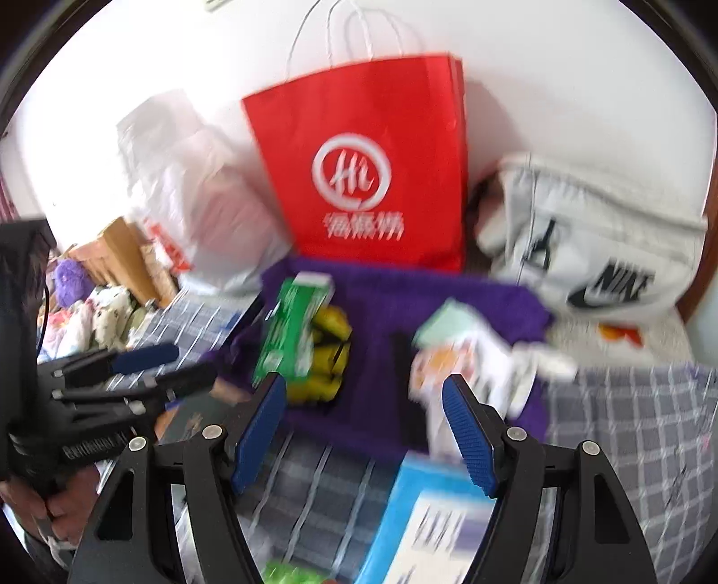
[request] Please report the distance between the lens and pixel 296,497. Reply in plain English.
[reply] The z-distance from the camera to pixel 296,497 is 202 millimetres.
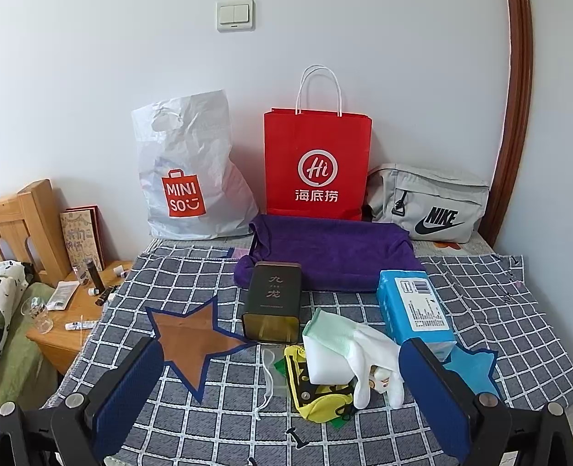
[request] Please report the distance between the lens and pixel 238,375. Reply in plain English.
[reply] The z-distance from the camera to pixel 238,375 is 341 millimetres.
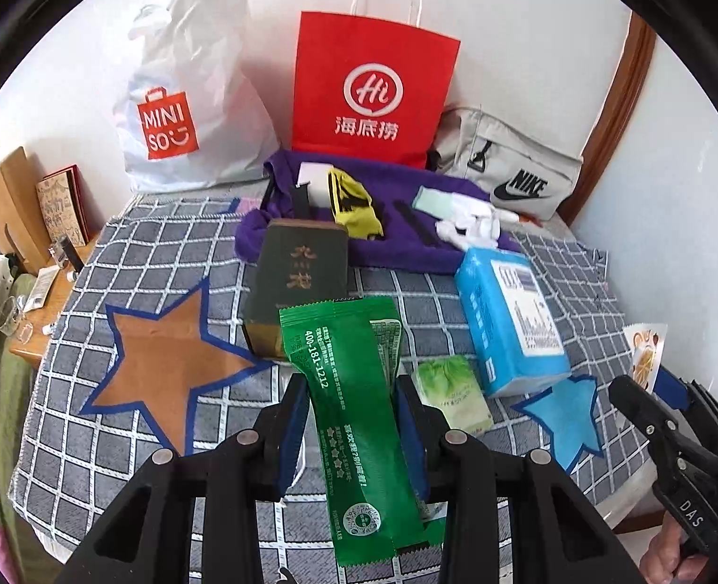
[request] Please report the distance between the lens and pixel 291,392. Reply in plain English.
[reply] The z-distance from the camera to pixel 291,392 is 103 millimetres.
